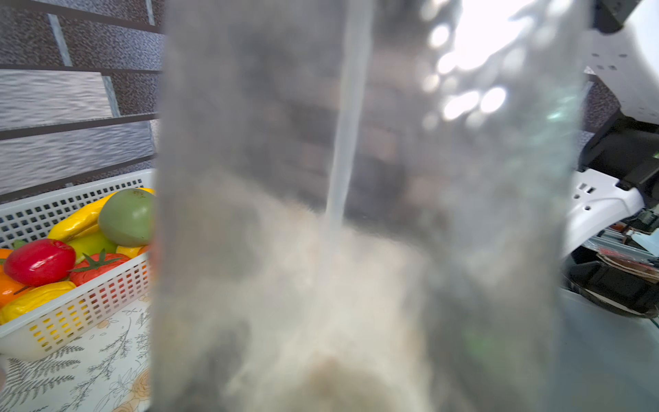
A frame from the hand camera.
Let me know the depth of the point at 64,342. Reply in plain English. The point at 64,342 sits 31.8cm from the camera.
The point at 104,323 nearer to the lens than the point at 141,20? yes
Estimate the distance from the camera to the point at 95,307. Reply in plain English. The range from the camera to the point at 95,307 is 32.8cm.
Tell me the distance from the camera to the point at 74,248. Reply in plain English. The estimated depth of the point at 74,248 from the camera is 38.1cm.
